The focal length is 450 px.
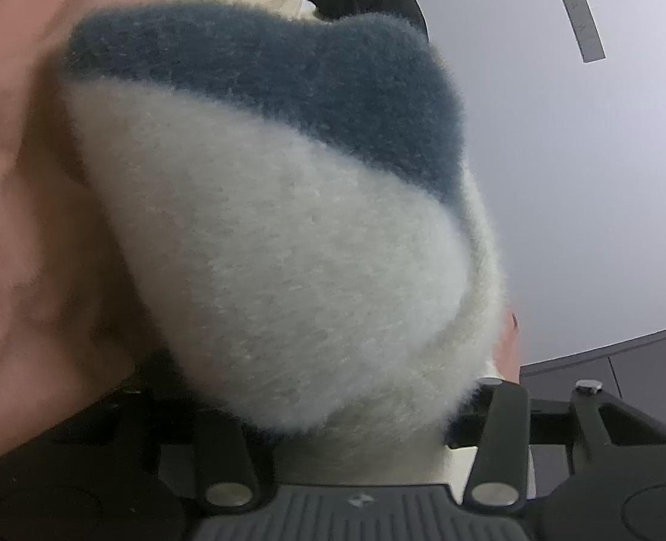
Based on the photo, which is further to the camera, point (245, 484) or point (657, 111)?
point (657, 111)

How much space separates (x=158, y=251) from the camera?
8.1 cm

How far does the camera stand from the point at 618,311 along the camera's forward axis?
1.654 meters

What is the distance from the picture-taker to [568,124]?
1420 mm

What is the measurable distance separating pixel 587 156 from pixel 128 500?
1.752 metres

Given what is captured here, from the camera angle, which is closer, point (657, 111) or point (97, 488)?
point (97, 488)

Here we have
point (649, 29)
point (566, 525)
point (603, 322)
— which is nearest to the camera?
point (566, 525)

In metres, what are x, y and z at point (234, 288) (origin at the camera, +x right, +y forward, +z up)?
(-0.018, 0.080, -0.003)

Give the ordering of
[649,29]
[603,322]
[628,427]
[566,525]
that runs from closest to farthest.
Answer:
[566,525] → [628,427] → [649,29] → [603,322]

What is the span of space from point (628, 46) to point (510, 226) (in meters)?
0.851

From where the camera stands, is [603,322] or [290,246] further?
[603,322]

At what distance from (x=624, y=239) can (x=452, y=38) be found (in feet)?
3.360

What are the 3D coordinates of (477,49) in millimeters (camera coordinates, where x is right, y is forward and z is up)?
(497, 1399, 777)

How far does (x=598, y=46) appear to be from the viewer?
1.261 metres

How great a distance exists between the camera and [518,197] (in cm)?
159.0

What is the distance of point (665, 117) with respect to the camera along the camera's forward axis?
1.281 metres

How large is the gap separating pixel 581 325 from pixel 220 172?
199.3 cm

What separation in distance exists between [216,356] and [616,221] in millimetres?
1822

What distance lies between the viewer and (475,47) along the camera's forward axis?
4.591 ft

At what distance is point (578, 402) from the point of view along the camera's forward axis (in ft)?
0.289

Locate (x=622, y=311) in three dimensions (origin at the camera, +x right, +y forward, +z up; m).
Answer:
(1.228, 1.648, -0.182)

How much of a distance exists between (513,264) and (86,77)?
1803 millimetres

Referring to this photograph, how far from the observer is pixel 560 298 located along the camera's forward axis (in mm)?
1708
